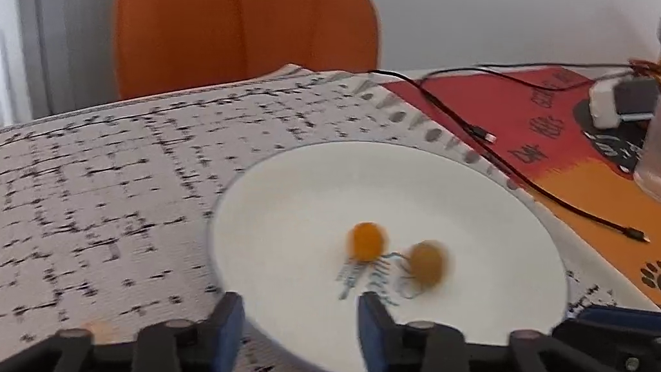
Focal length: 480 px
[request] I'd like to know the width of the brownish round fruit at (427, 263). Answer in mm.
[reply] Around 26 millimetres, I'd say.
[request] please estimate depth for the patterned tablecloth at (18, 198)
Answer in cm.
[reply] That's 30.7 centimetres.
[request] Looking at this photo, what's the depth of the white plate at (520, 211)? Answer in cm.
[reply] 29.7 centimetres from the camera.
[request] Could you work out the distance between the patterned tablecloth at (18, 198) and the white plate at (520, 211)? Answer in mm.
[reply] I'd say 354 millimetres.
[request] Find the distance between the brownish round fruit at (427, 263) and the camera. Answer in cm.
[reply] Maybe 27.0 centimetres.
